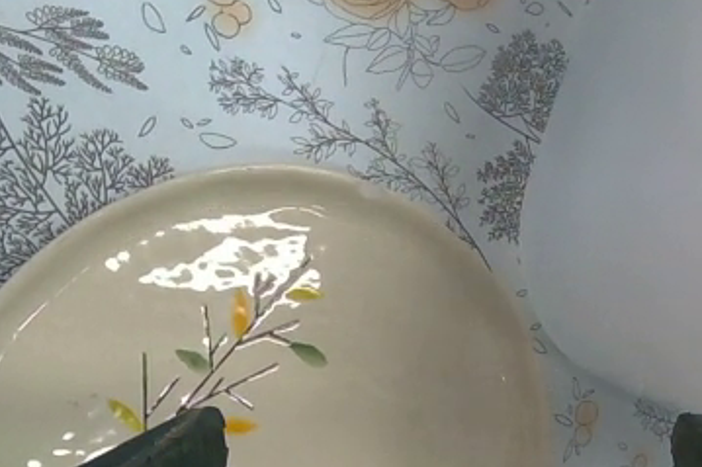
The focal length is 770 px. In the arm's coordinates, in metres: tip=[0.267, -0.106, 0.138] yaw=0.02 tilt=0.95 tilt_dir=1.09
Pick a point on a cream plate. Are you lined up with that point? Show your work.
Cream plate: pixel (294, 299)
Where the gripper would land if lowered straight down: (251, 369)
Error right in the picture ≈ 0.014 m
Error up in the picture ≈ 0.022 m
Picture right, in the arm's axes = (cos(yaw), sin(yaw)) = (cos(0.02), sin(0.02)) = (1.000, 0.020)
Picture up, in the arm's axes = (-sin(yaw), cos(yaw)) = (-0.020, 1.000)
Move = error right × picture right + error up × picture up = 0.014 × (1.000, 0.020) + 0.022 × (-0.020, 1.000) = (0.014, 0.022) m
New position = tip + move = (0.267, -0.106) + (0.014, 0.022) = (0.281, -0.084) m
Distance to move = √(0.014² + 0.022²) = 0.026 m
Lined up (within 0.02 m)? 0.026 ≥ 0.02, so no
